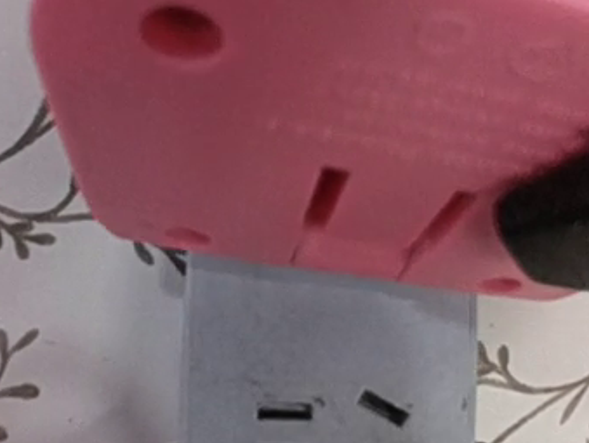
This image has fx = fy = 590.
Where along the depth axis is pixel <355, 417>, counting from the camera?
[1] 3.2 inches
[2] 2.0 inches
1
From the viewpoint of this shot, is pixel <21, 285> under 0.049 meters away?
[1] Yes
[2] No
2
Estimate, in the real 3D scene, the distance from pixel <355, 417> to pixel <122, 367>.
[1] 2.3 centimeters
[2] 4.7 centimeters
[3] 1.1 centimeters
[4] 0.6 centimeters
2
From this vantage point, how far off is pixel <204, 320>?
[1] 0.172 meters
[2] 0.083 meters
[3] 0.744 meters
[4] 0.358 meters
2
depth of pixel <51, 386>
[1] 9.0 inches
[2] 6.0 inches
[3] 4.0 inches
3
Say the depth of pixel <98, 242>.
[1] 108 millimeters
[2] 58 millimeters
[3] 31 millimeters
1
